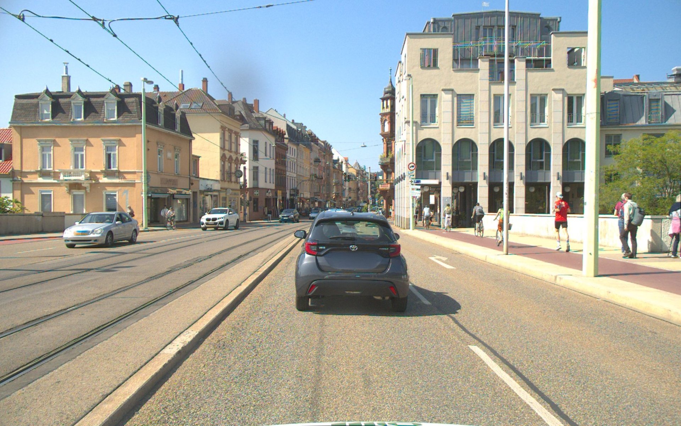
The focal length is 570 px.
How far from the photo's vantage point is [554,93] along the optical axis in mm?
44650

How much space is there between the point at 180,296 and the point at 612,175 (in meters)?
43.6

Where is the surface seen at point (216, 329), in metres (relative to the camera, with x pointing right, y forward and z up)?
(-1.62, 7.17, -1.43)

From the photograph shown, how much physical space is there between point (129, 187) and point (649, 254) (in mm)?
40413

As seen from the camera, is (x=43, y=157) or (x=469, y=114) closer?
(x=469, y=114)

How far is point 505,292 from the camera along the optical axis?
36.4 feet

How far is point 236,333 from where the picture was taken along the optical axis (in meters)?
7.08

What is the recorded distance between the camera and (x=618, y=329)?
7.75 m

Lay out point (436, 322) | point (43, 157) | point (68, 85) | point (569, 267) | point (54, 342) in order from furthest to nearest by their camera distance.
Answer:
point (68, 85) > point (43, 157) > point (569, 267) > point (436, 322) > point (54, 342)

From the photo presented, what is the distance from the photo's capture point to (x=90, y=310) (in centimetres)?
825

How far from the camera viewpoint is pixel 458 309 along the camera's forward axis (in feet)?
29.9

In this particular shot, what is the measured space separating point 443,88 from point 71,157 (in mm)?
30908

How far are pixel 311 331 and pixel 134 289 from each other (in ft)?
13.8

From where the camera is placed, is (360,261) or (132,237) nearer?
(360,261)

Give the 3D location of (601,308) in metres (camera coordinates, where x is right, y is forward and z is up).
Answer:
(4.21, 9.43, -1.55)

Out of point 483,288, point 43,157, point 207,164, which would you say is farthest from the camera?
point 207,164

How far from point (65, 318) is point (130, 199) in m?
41.7

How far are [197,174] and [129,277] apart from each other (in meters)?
49.2

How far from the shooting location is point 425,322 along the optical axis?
8007mm

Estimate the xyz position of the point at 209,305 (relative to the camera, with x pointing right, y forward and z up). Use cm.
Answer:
(-206, 859, -137)

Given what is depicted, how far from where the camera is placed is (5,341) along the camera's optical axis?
6.38 meters

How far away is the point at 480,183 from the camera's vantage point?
4492 cm

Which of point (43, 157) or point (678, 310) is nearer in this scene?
point (678, 310)
